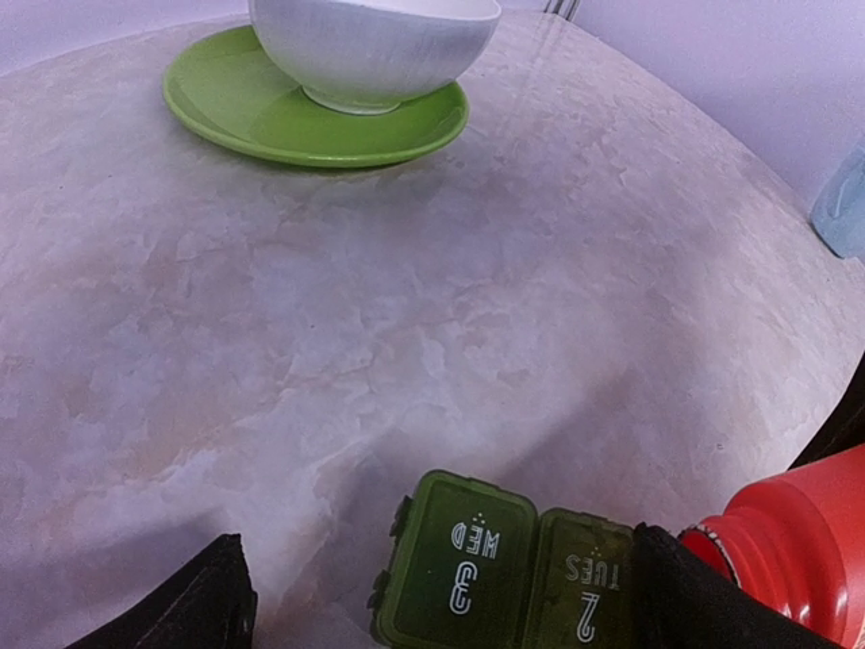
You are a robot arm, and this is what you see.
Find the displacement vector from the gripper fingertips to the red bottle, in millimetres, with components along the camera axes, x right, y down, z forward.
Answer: [68, -9, -25]
